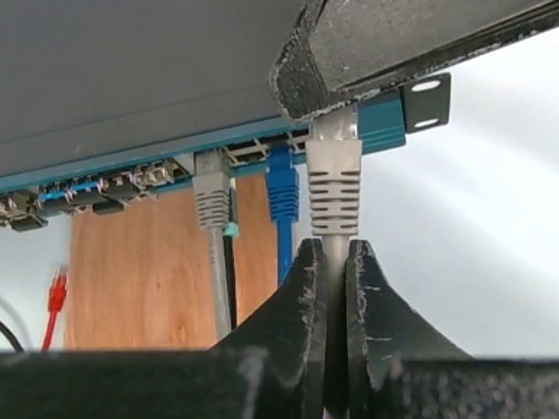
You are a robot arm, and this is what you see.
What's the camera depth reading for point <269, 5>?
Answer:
0.243 metres
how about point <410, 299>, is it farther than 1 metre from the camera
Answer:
no
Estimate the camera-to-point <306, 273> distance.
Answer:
0.117 metres
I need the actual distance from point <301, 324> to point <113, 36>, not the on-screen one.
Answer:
0.207 metres
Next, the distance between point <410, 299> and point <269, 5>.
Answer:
0.325 metres
